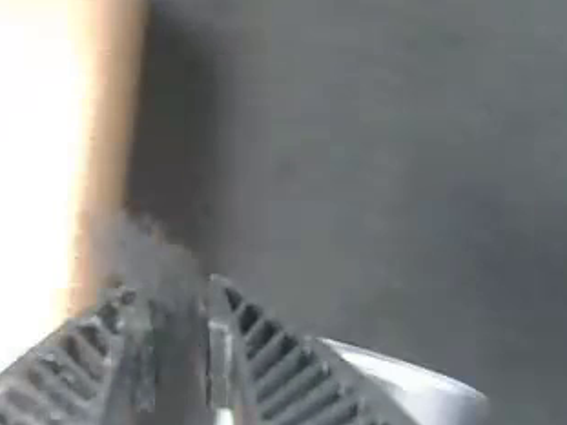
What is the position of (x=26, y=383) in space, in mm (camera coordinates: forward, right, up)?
(103, -32, -22)

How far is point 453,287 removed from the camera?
0.216m

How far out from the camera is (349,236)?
0.219 metres

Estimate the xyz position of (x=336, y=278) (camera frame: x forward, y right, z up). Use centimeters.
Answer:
(21.7, 1.4, -1.7)

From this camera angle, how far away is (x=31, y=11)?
0.228 metres

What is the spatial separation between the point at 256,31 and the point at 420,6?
0.045 metres

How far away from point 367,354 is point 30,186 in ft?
0.327

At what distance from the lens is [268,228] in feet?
0.719

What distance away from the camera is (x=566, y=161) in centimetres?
22.0

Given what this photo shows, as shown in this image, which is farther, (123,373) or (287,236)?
(287,236)

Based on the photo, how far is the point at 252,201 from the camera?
22.0 centimetres

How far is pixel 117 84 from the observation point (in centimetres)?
22.0

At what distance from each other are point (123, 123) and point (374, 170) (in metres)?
0.069

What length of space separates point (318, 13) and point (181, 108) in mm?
46

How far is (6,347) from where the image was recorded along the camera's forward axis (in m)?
0.214

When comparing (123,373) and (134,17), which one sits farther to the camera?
(134,17)

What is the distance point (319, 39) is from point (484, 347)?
3.61 inches

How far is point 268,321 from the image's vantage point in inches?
4.68

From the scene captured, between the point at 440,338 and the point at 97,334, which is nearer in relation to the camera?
the point at 97,334

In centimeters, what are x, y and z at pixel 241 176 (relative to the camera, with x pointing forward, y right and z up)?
(22.1, -1.1, 1.0)
